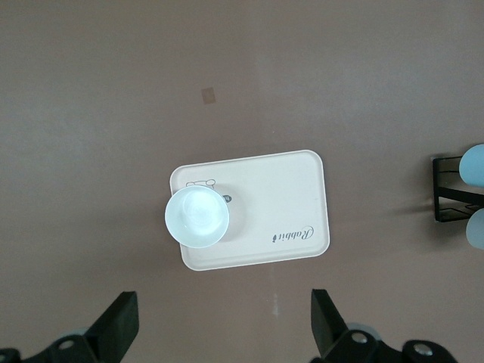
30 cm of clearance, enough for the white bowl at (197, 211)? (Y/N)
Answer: Y
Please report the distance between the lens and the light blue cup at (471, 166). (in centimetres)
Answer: I'd estimate 49.2 cm.
